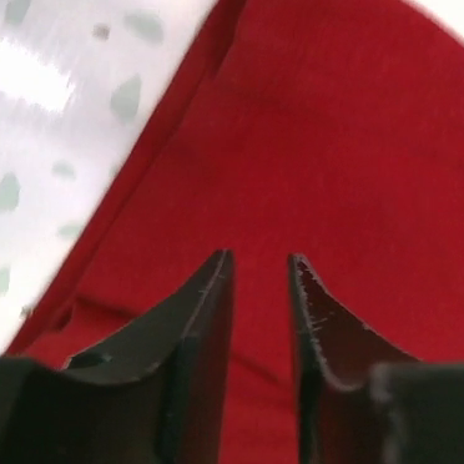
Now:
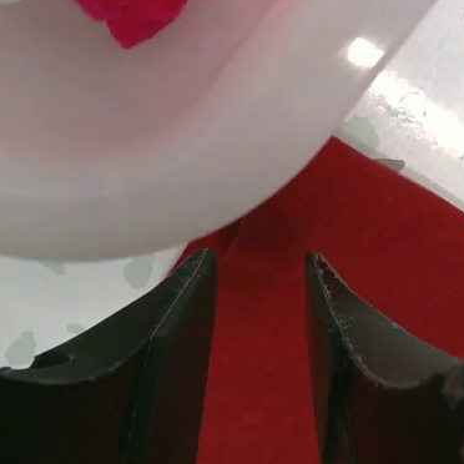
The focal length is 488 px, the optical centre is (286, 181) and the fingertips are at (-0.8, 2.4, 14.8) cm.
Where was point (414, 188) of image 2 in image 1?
[405, 5]
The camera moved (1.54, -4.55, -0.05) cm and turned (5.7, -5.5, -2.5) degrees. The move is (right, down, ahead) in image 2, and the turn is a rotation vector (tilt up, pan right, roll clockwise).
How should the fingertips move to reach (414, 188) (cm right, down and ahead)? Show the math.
In image 1: (405, 5)
Lens distortion: small
With the camera's turn undone = (405, 5) rotated by (-5.7, 5.5, 2.5) degrees = (458, 60)
Shift in y = 60 - 188 = -128 px
Pixels from centre = 60 - 181 = -121 px
Depth = (focal length * move down - pixels from centre * move ahead) / shift = (488 * (-4.55) - (-121) * (-0.05)) / (-128) = (-2220.4 - 6.05) / (-128) = -2226.45 / (-128) = 17.4 cm
Right of the camera = (x - centre x) * depth / focal length = (414 - 286) * 17.4 / 488 = 4.6 cm
Down from the camera = (y - centre y) * depth / focal length = (188 - 181) * 17.4 / 488 = 0.2 cm
Offset = (right, down, depth) - fingertips = (4.6, 0.2, 17.4) - (-0.8, 2.4, 14.8) = (5.4, -2.2, 2.6) cm
Is that point where the fingertips would close? no
